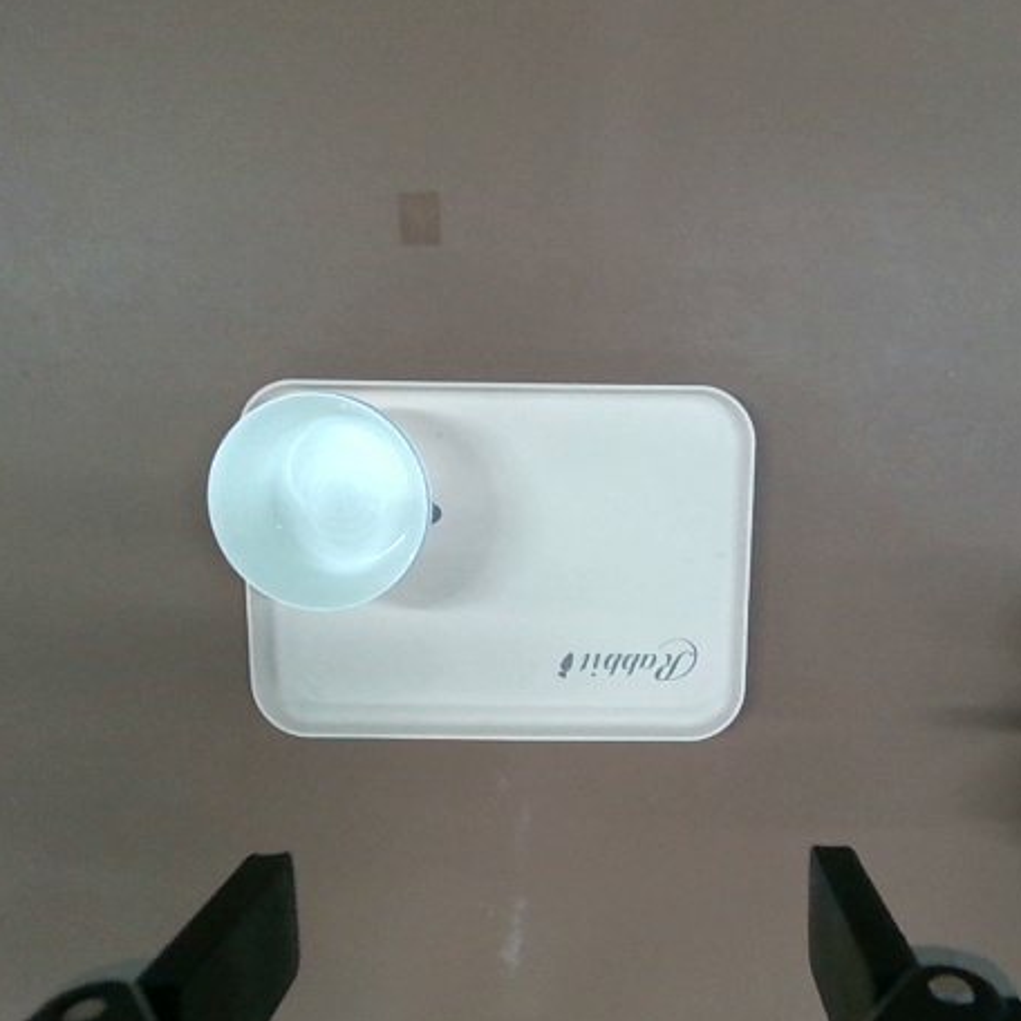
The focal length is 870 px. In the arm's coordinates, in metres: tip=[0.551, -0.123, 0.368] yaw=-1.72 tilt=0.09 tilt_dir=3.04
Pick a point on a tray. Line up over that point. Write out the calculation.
Tray: at (560, 551)
Spot straight below the gripper: (591, 531)
Error right in the picture ≈ -0.018 m
Error up in the picture ≈ -0.012 m
Picture right, in the arm's axes = (cos(yaw), sin(yaw)) = (cos(-1.72), sin(-1.72)) = (-0.149, -0.989)
Picture up, in the arm's axes = (-sin(yaw), cos(yaw)) = (0.989, -0.149)
Move = error right * picture right + error up * picture up = -0.018 * (-0.149, -0.989) + (-0.012) * (0.989, -0.149) = (-0.009, 0.020) m
Target = tip + move = (0.551, -0.123) + (-0.009, 0.020) = (0.542, -0.103) m
Distance to move = sqrt((-0.009)^2 + 0.020^2) = 0.022 m
Already lined up (within 0.02 m)? 0.022 >= 0.02, so no
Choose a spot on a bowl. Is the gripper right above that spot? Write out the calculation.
Bowl: at (321, 495)
Spot straight below the gripper: (591, 531)
Error right in the picture ≈ -0.158 m
Error up in the picture ≈ 0.027 m
Picture right, in the arm's axes = (cos(yaw), sin(yaw)) = (cos(-1.72), sin(-1.72)) = (-0.149, -0.989)
Picture up, in the arm's axes = (-sin(yaw), cos(yaw)) = (0.989, -0.149)
Move = error right * picture right + error up * picture up = -0.158 * (-0.149, -0.989) + 0.027 * (0.989, -0.149) = (0.050, 0.152) m
Target = tip + move = (0.551, -0.123) + (0.050, 0.152) = (0.601, 0.029) m
Distance to move = sqrt(0.050^2 + 0.152^2) = 0.160 m
Lined up (within 0.02 m)? 0.160 >= 0.02, so no
